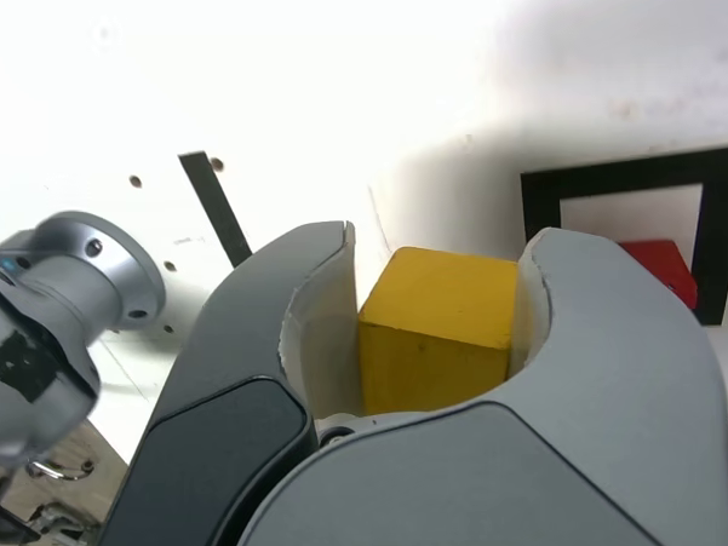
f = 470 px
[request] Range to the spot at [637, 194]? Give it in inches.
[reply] about 9.1in
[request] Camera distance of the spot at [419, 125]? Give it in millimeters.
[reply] about 235mm
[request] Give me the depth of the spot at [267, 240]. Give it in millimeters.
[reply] about 303mm
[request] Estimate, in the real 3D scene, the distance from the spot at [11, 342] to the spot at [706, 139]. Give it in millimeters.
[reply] about 371mm
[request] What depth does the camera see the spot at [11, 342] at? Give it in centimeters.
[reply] about 26.5cm
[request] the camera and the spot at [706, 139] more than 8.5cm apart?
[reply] yes
